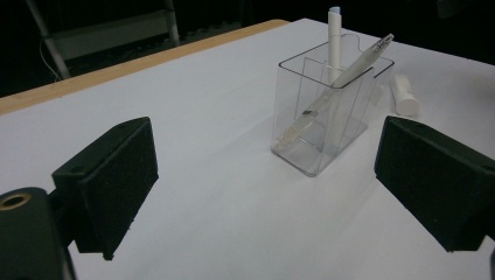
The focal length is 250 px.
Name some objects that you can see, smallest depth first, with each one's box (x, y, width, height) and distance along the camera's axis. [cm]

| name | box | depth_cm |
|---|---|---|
| clear pen | [274, 34, 119, 116] | 19.8 |
| clear plastic pen holder | [271, 34, 122, 142] | 21.9 |
| white marker | [328, 7, 14, 78] | 25.0 |
| white cylinder | [391, 74, 28, 43] | 33.2 |

